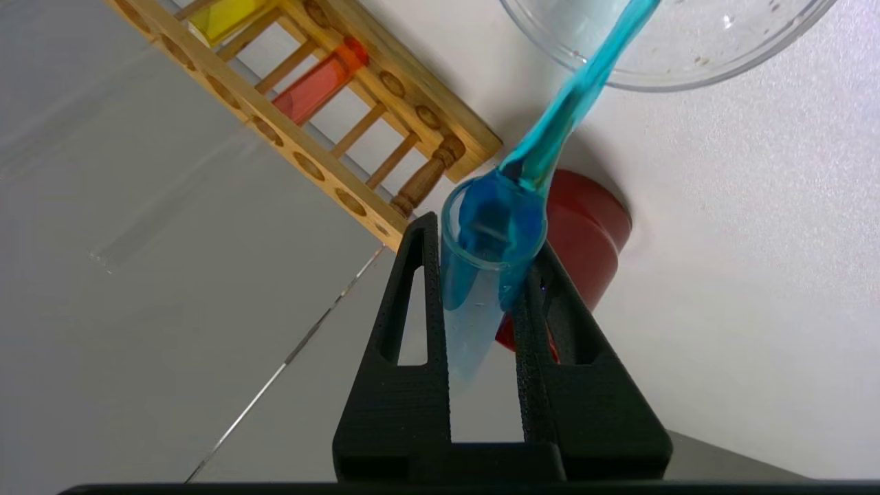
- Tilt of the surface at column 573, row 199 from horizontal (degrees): 84°
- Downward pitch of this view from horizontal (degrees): 18°
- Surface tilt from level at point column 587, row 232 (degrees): 89°
